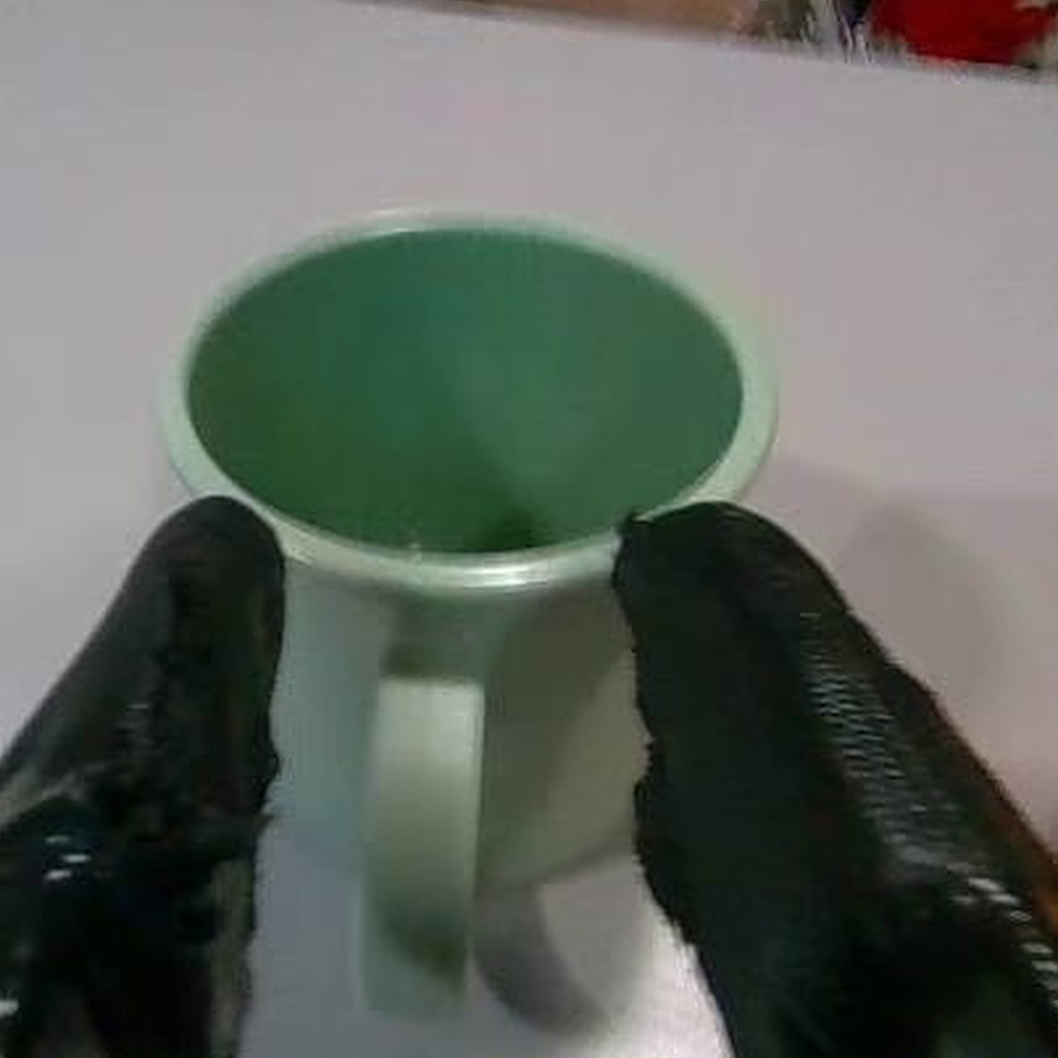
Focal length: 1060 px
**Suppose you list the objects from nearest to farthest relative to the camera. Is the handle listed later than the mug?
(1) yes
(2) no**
2

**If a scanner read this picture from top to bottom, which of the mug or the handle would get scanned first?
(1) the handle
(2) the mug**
2

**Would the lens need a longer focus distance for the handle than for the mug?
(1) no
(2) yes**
1

